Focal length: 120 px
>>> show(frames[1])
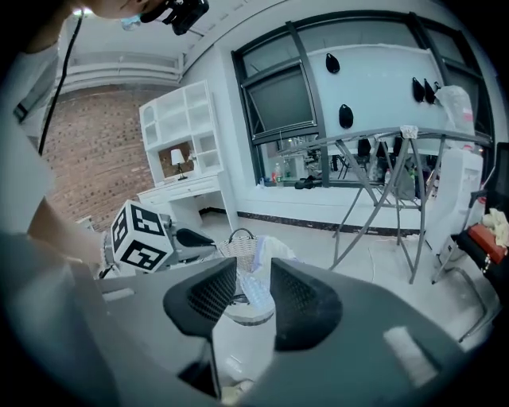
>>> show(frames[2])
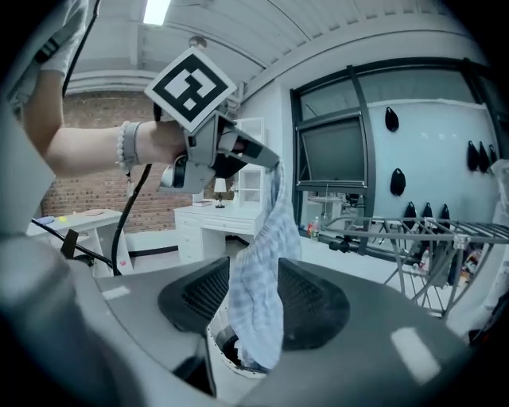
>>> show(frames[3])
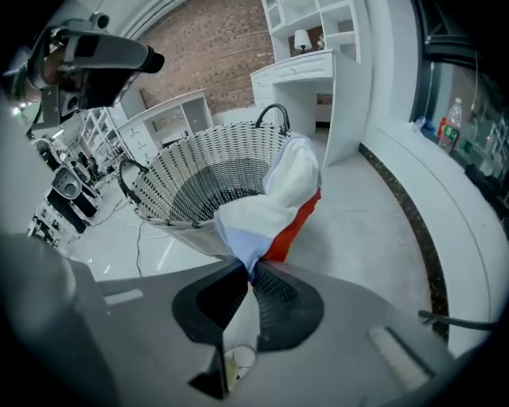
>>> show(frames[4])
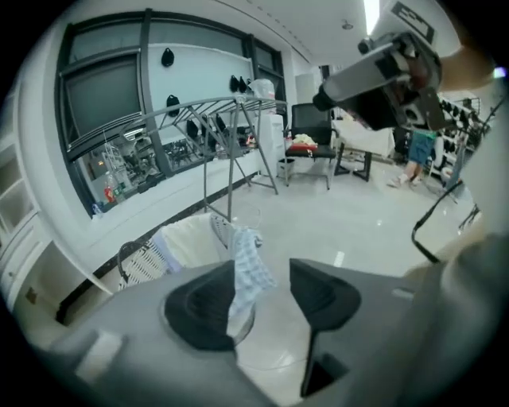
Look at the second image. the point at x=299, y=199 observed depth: 165 centimetres.
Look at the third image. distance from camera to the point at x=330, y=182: 68 centimetres.
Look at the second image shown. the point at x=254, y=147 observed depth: 14 centimetres.
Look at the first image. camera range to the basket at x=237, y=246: 65 centimetres.
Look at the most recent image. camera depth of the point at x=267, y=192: 135 centimetres.
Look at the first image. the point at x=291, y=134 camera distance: 124 centimetres.
